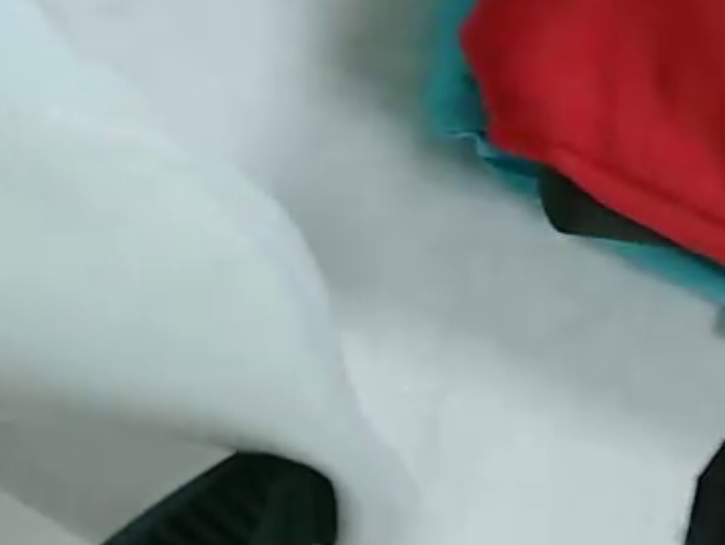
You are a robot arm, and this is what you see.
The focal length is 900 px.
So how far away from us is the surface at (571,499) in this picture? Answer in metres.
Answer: 0.191 m.
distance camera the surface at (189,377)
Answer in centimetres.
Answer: 14.3 cm.
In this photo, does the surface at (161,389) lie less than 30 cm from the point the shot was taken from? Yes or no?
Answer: Yes.
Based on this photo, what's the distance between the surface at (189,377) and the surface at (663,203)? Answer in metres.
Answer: 0.082 m.
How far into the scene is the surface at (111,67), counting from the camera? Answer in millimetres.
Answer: 180 mm.
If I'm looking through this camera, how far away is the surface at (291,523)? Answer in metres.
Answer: 0.117 m.
